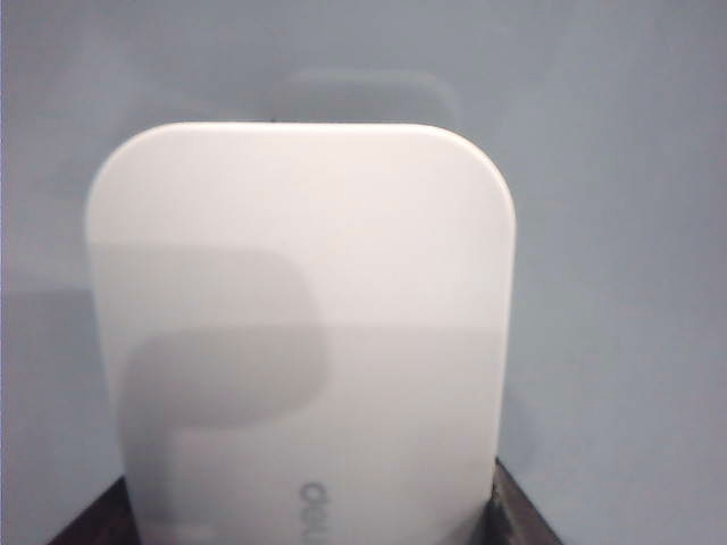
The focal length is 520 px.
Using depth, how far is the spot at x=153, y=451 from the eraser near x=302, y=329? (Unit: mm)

32

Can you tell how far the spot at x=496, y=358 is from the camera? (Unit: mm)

87

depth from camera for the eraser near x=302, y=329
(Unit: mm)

83

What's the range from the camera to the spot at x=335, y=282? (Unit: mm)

81

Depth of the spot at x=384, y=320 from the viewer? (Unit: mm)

84

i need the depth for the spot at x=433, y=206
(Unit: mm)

80

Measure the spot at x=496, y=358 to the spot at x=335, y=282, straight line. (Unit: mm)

30

